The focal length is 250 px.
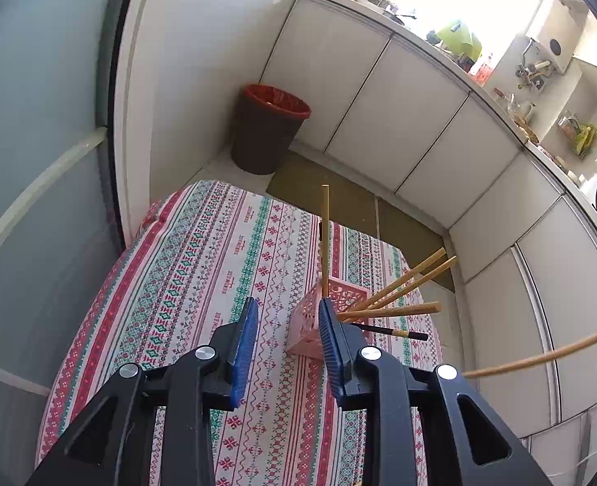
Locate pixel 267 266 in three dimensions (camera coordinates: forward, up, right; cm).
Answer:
(40.9, -3.7, -5.0)

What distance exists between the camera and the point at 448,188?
109.9 cm

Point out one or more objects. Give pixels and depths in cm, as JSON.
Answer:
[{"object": "pink holder", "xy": [305, 328], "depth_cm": 29.5}, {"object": "striped tablecloth", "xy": [191, 287], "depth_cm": 33.2}]

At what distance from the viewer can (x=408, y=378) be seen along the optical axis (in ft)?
0.21

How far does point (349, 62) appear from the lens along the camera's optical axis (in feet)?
2.68

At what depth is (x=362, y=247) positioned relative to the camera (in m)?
0.52

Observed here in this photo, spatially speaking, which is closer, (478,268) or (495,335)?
(495,335)

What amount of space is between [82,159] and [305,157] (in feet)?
3.59

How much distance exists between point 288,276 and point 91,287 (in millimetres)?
319

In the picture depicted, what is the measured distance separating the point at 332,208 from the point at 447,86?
743mm

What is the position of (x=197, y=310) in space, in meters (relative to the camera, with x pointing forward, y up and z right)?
(0.315, -0.091, -0.134)

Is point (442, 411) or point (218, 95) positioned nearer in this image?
point (442, 411)

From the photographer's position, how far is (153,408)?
0.06 m

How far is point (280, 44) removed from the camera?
807 millimetres

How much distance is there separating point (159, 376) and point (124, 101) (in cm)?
25.7

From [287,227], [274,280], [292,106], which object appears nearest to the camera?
[274,280]

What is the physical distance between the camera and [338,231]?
0.51 meters

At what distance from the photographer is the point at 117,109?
0.18 meters
